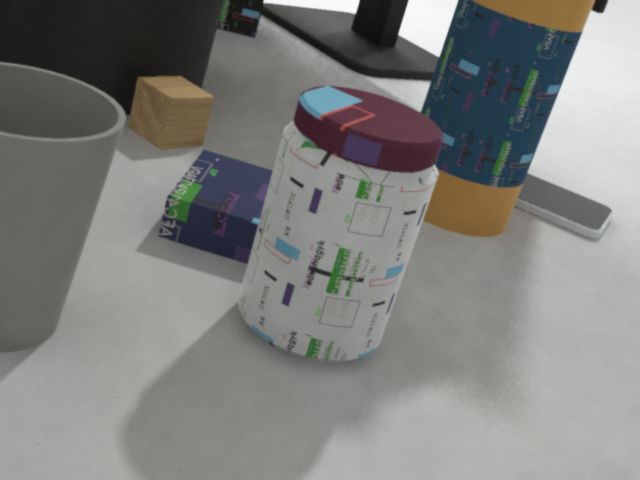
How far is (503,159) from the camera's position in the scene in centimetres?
65.7

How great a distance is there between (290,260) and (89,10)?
1.006 feet

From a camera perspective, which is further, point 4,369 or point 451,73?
point 451,73

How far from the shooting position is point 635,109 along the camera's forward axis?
47.68 inches

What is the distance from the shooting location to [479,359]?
524 mm

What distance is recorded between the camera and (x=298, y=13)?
1.134 metres

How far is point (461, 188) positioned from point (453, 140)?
3.5 centimetres

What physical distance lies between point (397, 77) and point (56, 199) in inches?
27.03

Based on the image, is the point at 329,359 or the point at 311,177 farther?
the point at 329,359

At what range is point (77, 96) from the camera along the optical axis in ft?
1.411

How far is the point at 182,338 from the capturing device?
463mm

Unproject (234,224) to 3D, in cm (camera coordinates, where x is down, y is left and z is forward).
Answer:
(-0.9, 4.9, 54.1)

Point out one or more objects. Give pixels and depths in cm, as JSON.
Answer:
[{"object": "jar", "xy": [339, 223], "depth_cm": 43.7}, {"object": "cube", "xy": [170, 112], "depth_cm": 65.7}]

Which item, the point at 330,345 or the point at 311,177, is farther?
the point at 330,345

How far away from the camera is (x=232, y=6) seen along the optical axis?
99.8 cm

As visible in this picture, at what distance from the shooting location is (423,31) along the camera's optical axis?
50.82 inches

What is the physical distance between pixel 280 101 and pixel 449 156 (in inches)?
9.06

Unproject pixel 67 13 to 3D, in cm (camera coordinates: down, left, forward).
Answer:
(-15.8, 17.6, 66.2)
